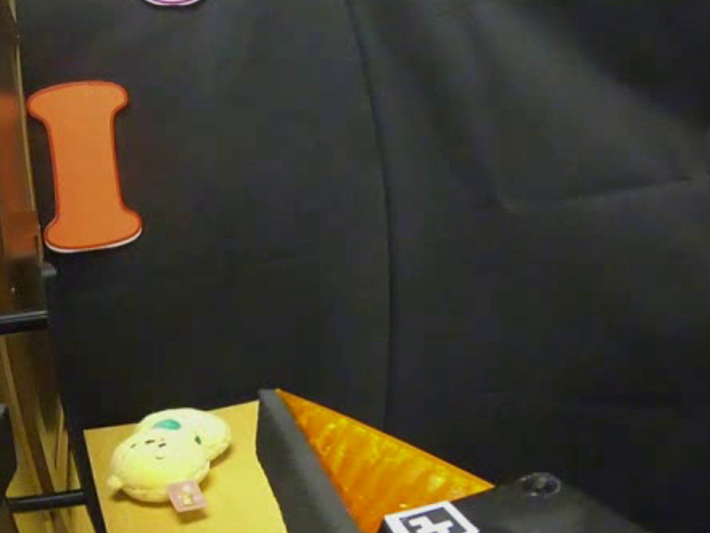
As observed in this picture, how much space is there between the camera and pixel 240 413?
72.0 centimetres

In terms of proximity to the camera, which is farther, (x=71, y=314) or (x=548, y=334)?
(x=548, y=334)

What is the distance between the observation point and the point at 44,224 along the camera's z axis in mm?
627

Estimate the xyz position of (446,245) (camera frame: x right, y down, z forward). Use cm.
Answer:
(16.7, -3.6, 92.5)

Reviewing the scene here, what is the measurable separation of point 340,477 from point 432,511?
0.092ft

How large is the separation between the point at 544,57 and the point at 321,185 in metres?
0.489

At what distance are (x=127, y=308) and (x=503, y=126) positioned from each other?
72.5cm

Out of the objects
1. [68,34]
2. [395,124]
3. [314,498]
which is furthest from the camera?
[395,124]

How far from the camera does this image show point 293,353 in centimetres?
82.3

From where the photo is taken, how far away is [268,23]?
774mm

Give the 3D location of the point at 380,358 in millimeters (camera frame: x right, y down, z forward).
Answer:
(54, 177, 895)

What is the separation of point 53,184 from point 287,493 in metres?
0.680

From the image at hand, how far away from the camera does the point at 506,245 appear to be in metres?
0.928

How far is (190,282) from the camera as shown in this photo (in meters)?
0.738

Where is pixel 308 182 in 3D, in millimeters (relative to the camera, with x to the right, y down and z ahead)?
(-73, -149, 814)

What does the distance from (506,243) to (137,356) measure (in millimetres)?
660

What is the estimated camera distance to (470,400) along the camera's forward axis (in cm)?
97.1

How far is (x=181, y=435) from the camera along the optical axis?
0.523 metres

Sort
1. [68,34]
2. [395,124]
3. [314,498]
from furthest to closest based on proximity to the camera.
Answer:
1. [395,124]
2. [68,34]
3. [314,498]

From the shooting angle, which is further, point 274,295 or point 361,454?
point 274,295

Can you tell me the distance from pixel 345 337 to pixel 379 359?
8.5cm

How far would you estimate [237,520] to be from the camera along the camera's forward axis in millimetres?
489

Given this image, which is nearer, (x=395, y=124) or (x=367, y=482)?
(x=367, y=482)
